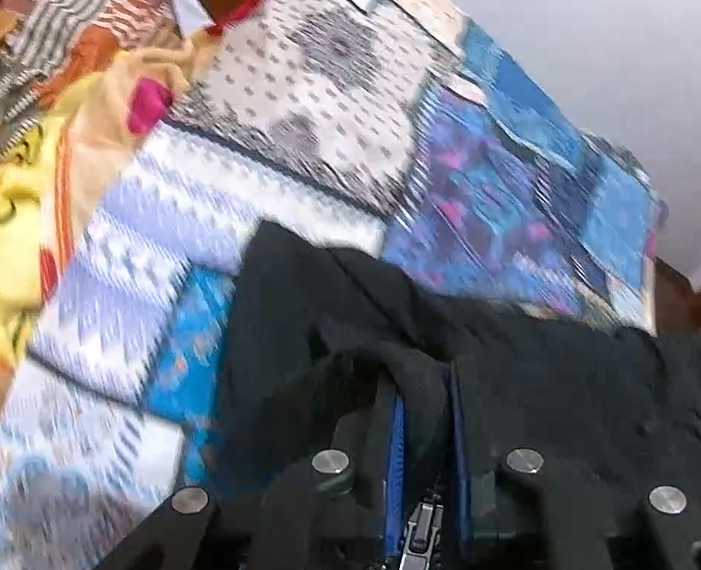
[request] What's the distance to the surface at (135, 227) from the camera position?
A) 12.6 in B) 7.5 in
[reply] A
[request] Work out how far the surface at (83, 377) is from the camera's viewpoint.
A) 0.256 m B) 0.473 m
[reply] A
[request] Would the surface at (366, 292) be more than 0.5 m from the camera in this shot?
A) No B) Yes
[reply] A
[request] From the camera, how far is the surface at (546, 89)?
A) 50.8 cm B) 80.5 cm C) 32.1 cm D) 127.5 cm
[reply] D
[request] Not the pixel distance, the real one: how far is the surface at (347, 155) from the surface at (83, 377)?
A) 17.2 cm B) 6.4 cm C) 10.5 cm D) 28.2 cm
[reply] D
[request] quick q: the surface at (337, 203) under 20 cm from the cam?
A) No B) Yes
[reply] A
